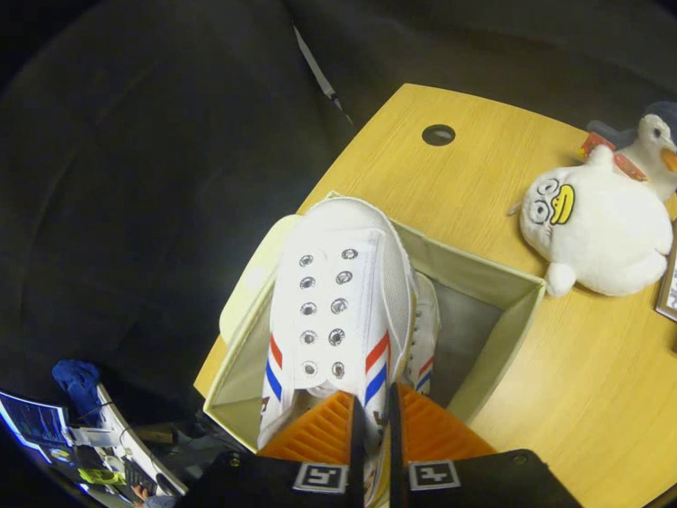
Q: Assess if the spot at pixel (313, 97) is at a larger distance from the camera than the white duck plush at (598, 236). Format: JSON
A: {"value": true}
Q: What's the distance to the spot at pixel (598, 369) from the camera position in centimetres? Format: JSON
A: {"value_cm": 22.7}
Q: What's the range from the camera to the wooden table at (601, 403) in centimetres? Format: JSON
A: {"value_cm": 20.4}
Q: Give me the depth of the white sneaker at (338, 304). (Unit: centimetres) Format: JSON
A: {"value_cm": 13.7}
Q: Can you tell how far the spot at pixel (360, 334) is from the camera in centimetres? Format: JSON
A: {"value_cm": 12.8}
